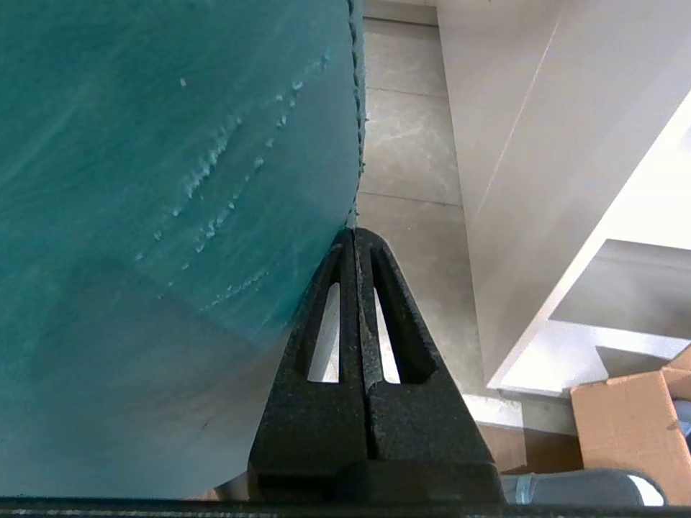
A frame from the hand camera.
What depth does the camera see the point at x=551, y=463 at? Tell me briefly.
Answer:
The range from the camera to the point at x=551, y=463 is 32.4 inches.
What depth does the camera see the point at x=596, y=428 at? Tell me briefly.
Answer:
The range from the camera to the point at x=596, y=428 is 27.8 inches.
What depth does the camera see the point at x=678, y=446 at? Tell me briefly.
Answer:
The range from the camera to the point at x=678, y=446 is 24.9 inches.
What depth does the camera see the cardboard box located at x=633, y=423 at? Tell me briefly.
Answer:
The range from the camera to the cardboard box located at x=633, y=423 is 26.7 inches.
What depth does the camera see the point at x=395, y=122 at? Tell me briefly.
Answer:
The range from the camera to the point at x=395, y=122 is 61.6 inches.
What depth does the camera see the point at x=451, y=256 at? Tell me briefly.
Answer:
The range from the camera to the point at x=451, y=256 is 45.3 inches.
